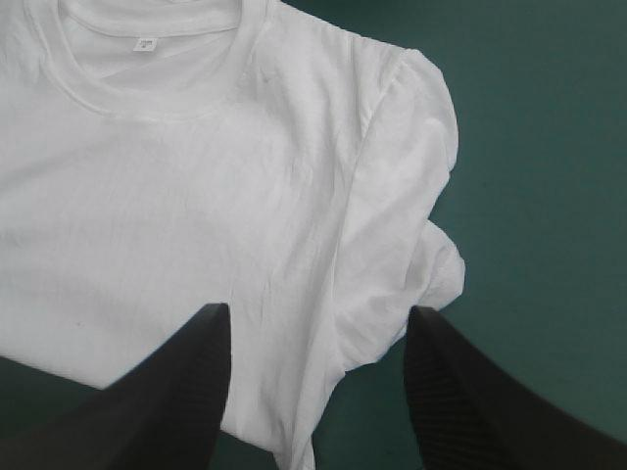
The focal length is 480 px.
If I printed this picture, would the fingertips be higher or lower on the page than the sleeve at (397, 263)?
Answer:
lower
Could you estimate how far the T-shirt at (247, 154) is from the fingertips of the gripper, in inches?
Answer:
about 9.4in
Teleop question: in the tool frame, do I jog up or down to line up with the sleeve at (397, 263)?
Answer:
down
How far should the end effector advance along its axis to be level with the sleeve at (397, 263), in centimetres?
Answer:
about 17.0cm
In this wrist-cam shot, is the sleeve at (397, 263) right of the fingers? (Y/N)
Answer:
Y
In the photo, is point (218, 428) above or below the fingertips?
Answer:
below
